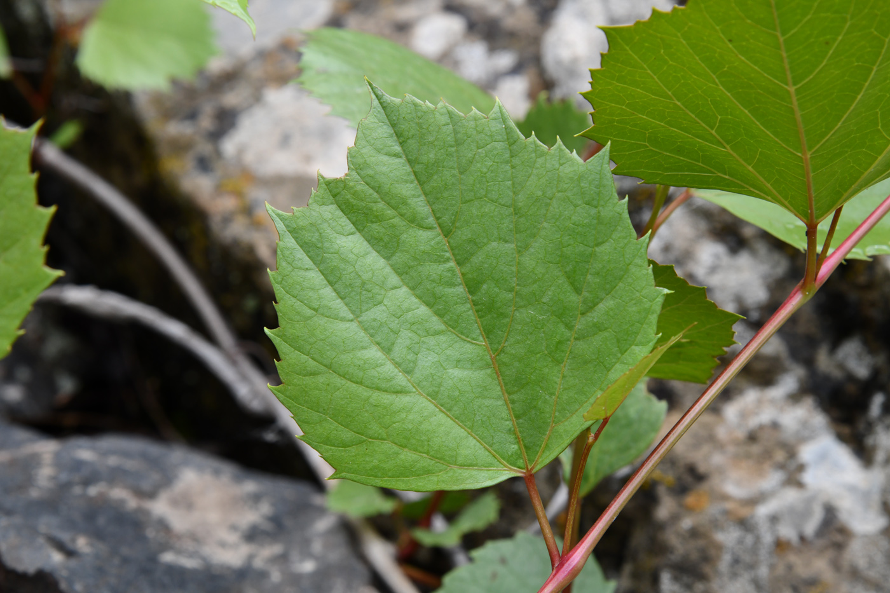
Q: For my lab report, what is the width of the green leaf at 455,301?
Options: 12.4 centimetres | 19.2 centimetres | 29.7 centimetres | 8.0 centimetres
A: 8.0 centimetres
